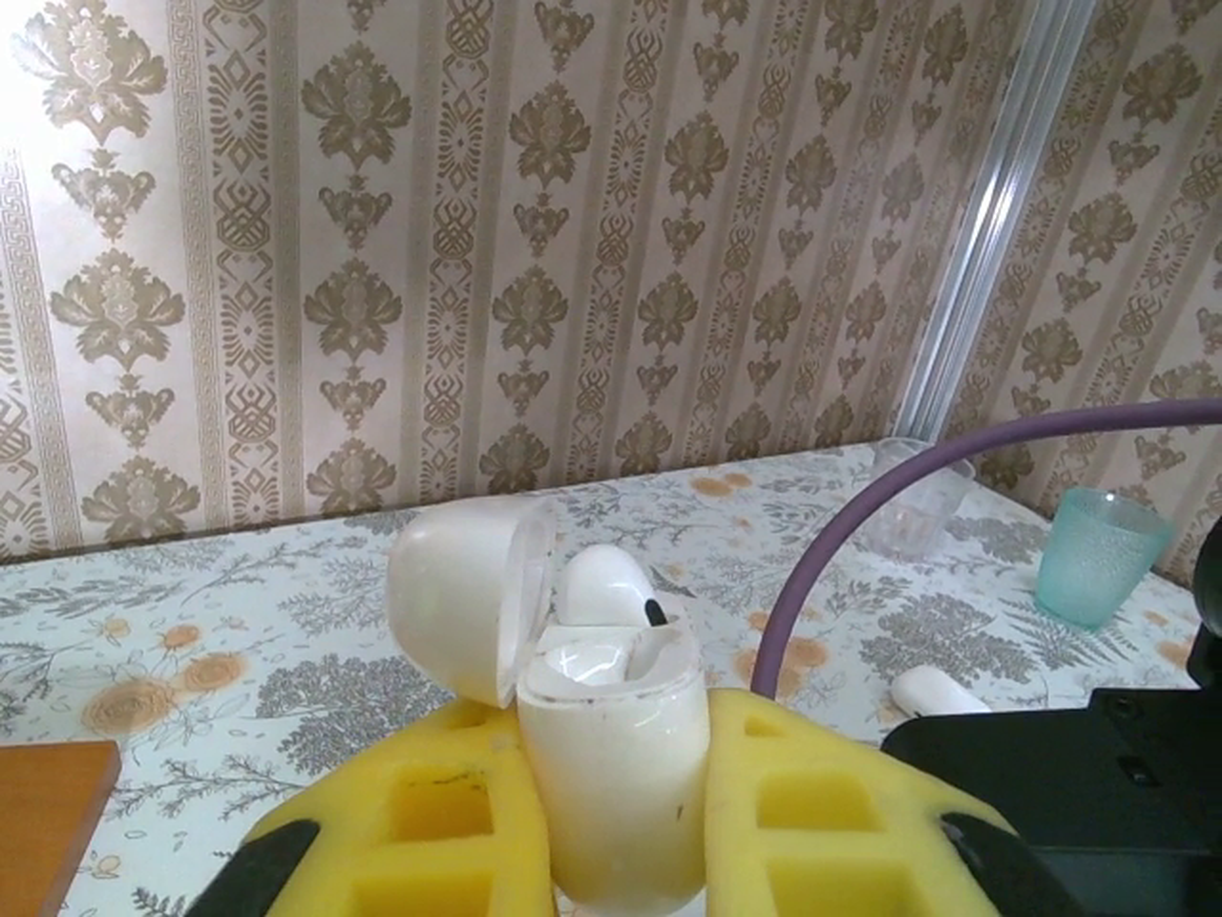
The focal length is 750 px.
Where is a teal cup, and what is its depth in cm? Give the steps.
Pixel: (1104, 543)
Edge pixels: (1074, 623), (1124, 498)
Size in the image = √((1124 − 1074)² + (623 − 498)²) = 135 px
Actual size ≈ 11.1 cm
Distance = focal length × actual size ÷ size in the image = 750 × 11.1 ÷ 135 = 61.7 cm
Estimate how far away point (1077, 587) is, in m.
0.587
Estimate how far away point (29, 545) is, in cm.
48.2
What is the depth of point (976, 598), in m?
0.621
